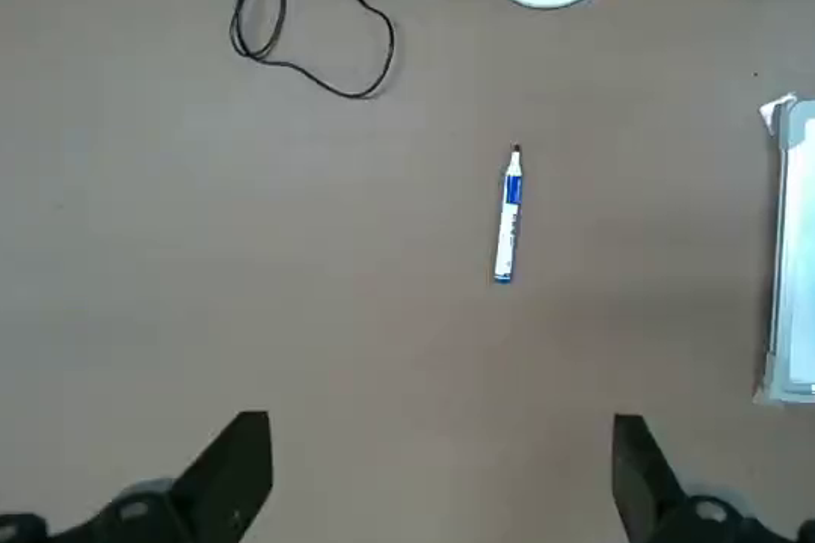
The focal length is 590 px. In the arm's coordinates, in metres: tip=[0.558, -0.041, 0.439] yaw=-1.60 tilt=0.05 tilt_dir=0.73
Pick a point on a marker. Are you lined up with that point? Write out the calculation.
Marker: pixel (512, 178)
Going straight down, the gripper lands at: (489, 243)
Error right in the picture: about 0.022 m
Error up in the picture: about 0.065 m
Picture right, in the arm's axes = (cos(yaw), sin(yaw)) = (cos(-1.60), sin(-1.60)) = (-0.029, -1.000)
Picture up, in the arm's axes = (-sin(yaw), cos(yaw)) = (1.000, -0.029)
Move = error right * picture right + error up * picture up = 0.022 * (-0.029, -1.000) + 0.065 * (1.000, -0.029) = (0.064, -0.024) m
New position = tip + move = (0.558, -0.041) + (0.064, -0.024) = (0.622, -0.065) m
Length of the move = sqrt(0.064^2 + (-0.024)^2) = 0.068 m
Lined up (within 0.02 m)? 0.068 >= 0.02, so no
